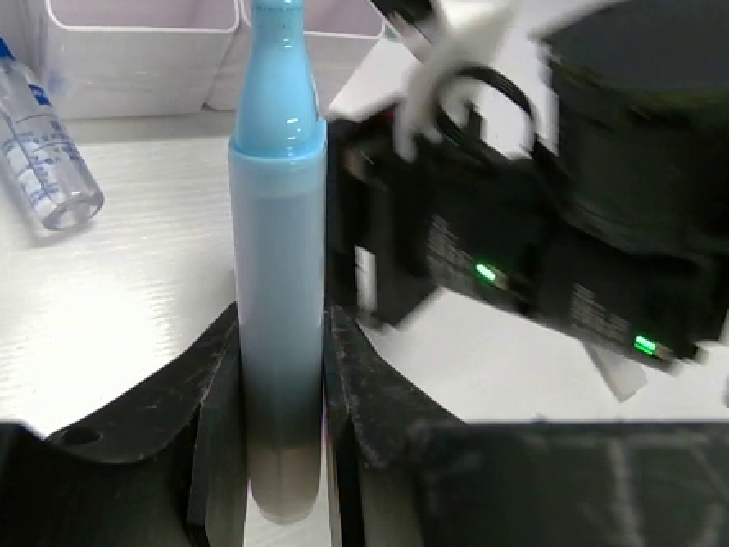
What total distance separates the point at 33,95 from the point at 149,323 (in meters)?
0.12

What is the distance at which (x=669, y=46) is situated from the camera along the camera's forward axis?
0.17 meters

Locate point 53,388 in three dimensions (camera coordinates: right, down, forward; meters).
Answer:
(-0.136, 0.051, 0.272)

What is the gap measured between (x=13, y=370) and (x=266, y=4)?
24.3 centimetres

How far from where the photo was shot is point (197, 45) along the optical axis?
31.5 centimetres

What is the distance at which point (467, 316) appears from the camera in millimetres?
401

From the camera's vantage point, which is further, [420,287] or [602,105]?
[420,287]

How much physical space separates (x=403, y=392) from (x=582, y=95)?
109 millimetres

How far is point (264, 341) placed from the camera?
4.07 inches

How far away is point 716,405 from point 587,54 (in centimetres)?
38.6

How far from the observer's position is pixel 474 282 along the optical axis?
0.25 m

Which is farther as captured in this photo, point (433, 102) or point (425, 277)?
point (425, 277)

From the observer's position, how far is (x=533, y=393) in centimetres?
39.8

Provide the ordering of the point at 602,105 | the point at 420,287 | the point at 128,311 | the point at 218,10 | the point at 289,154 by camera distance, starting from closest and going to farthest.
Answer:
the point at 289,154 < the point at 602,105 < the point at 420,287 < the point at 128,311 < the point at 218,10

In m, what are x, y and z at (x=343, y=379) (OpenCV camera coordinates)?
(-0.003, 0.016, 0.097)

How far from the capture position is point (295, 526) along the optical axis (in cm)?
5.4

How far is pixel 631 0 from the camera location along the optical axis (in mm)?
182

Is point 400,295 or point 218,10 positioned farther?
point 218,10

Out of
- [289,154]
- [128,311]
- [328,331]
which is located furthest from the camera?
[128,311]

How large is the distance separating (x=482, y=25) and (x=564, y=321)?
10.8cm

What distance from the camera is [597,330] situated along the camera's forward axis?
225 millimetres

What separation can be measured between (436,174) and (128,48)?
16.6 centimetres

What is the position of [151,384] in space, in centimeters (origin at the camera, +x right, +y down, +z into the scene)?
(-3.1, 1.6, 9.2)
